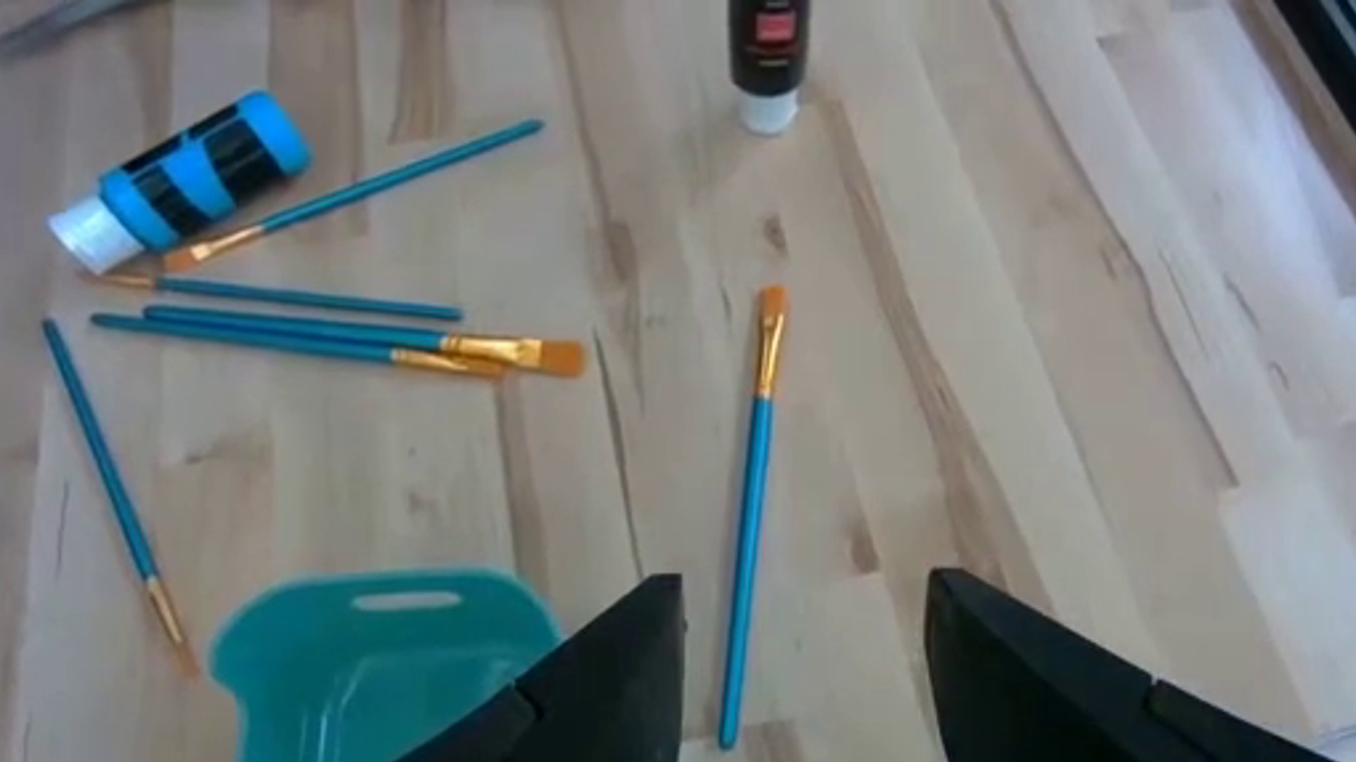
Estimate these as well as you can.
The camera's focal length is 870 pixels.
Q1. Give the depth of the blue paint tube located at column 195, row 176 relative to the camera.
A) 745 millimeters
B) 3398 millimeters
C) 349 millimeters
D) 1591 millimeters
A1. C

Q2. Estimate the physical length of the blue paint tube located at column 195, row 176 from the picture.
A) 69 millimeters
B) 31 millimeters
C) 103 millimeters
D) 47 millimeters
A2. C

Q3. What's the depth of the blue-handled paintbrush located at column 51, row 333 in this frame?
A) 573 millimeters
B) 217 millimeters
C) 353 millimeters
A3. C

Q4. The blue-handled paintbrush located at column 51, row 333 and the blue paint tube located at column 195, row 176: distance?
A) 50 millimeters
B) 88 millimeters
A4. B

